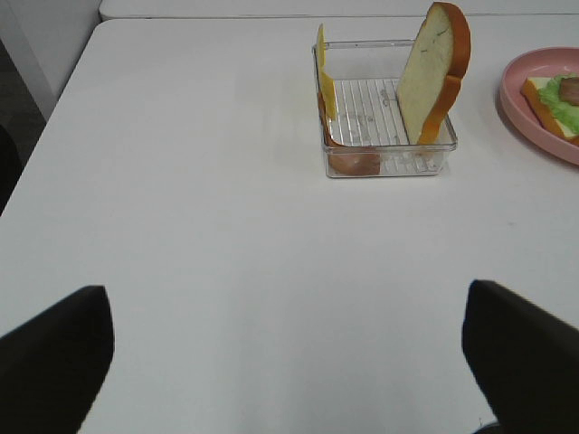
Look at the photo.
Question: am i right that pixel (x=457, y=273) is further from camera than pixel (x=308, y=377)
Answer: yes

Question: I'd like to know how much farther pixel (x=222, y=156) is than pixel (x=505, y=344) from where the camera is. Measure in cm. Digits only.
Answer: 39.7

Question: Compare the depth of pixel (x=421, y=22) and pixel (x=509, y=409); which is closer to the camera?
Answer: pixel (x=509, y=409)

Question: Estimate how far from the lens pixel (x=137, y=271) is. Measure in cm. Digits only.
Answer: 40.3

Question: Pixel (x=505, y=344) to pixel (x=457, y=273), how far? Measure in cm. Digits only.
Answer: 31.8

Question: What is the Euclidean distance between pixel (x=222, y=156) and pixel (x=308, y=377)? Measure in cm. Digits only.
Answer: 25.7

